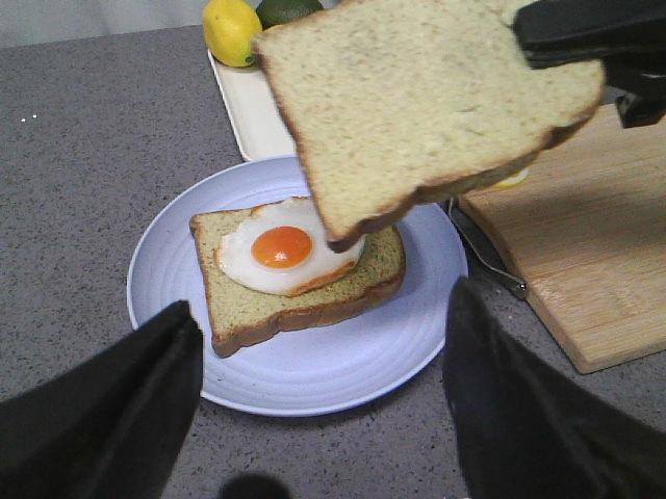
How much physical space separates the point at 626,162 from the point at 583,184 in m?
0.054

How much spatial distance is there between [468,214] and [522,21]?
20.4 centimetres

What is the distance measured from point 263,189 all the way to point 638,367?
0.290 m

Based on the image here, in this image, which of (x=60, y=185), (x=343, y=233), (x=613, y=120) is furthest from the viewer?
(x=613, y=120)

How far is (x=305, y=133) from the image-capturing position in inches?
8.91

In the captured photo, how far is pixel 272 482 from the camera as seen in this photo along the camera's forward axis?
27.4 cm

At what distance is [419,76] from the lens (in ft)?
0.752

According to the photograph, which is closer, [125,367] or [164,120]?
[125,367]

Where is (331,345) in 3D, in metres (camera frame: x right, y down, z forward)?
(-0.002, 0.077, 0.330)

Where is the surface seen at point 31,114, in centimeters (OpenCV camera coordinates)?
(-31.0, -11.4, 52.8)

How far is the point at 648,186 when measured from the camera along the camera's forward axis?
1.361ft

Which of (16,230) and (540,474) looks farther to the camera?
(16,230)

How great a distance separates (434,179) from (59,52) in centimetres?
59.1

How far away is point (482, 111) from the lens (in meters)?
0.218

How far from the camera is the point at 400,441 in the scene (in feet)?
0.947

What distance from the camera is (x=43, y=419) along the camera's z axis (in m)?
0.067

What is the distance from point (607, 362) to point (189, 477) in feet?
0.819

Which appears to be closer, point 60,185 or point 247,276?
point 247,276

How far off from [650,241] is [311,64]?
0.287m

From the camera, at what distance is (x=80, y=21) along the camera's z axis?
2.098 ft

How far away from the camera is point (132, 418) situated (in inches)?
3.12

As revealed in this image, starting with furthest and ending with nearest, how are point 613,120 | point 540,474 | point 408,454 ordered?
point 613,120, point 408,454, point 540,474

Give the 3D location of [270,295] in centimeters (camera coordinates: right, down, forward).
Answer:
(-4.1, 4.5, 33.0)
